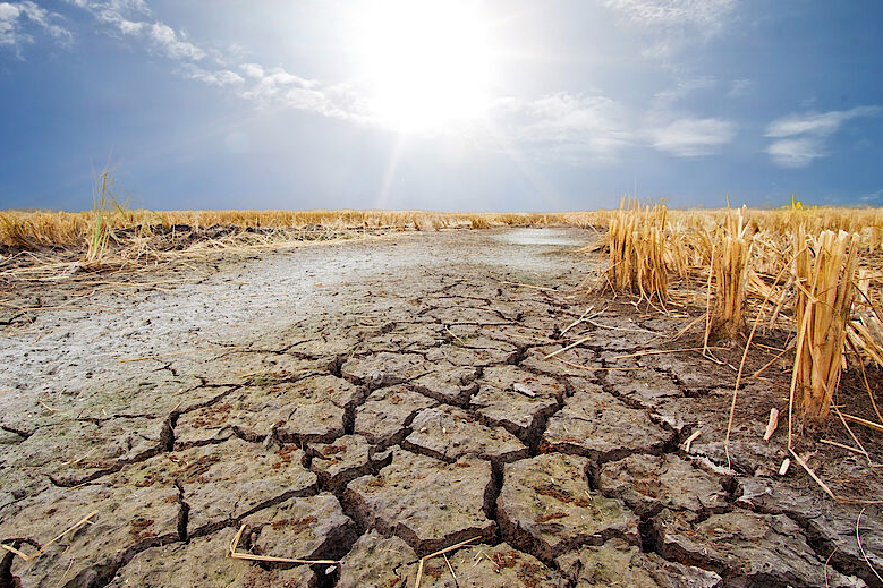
The camera is separated from the bundle of dry straw at pixel (822, 318) by 35.0 in.
The camera is separated from pixel (837, 252) by 34.2 in.
The camera is separated from pixel (831, 350) by 34.9 in.
